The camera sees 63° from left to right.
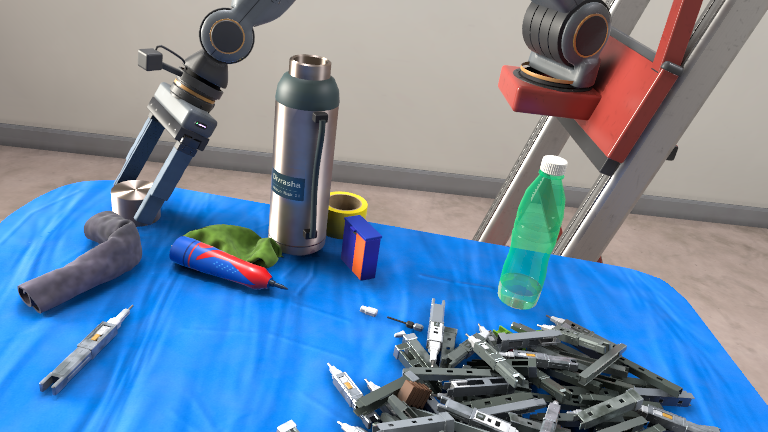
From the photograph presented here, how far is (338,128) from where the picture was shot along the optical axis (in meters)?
2.782

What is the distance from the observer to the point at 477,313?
2.746ft

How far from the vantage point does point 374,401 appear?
2.080 ft

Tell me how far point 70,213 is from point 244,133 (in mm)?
1898

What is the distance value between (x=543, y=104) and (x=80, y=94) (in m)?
2.222

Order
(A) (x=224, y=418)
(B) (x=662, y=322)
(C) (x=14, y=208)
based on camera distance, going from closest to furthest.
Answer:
(A) (x=224, y=418), (B) (x=662, y=322), (C) (x=14, y=208)

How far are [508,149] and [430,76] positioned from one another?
0.496 m

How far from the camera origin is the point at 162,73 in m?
2.649

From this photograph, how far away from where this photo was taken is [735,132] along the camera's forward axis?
2834mm

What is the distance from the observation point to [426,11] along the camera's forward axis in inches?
100.64

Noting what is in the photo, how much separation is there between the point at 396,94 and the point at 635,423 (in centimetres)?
219.9

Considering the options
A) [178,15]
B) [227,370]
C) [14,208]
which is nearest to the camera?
[227,370]

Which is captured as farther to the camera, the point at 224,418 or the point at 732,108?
the point at 732,108

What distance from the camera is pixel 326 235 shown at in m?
0.965

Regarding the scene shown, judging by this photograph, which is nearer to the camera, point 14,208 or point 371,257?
point 371,257

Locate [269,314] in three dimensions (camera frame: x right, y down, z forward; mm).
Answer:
(-141, 122, 777)

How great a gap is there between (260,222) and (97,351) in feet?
1.144

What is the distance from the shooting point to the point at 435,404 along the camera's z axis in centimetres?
66.5

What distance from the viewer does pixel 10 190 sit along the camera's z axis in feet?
7.979

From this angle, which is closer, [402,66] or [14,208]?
[14,208]

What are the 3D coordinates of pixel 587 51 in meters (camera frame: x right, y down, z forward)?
(0.366, -0.296, 1.132)

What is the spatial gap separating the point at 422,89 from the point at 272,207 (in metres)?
1.924

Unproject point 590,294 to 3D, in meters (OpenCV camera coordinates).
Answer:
(0.300, 0.114, 0.916)
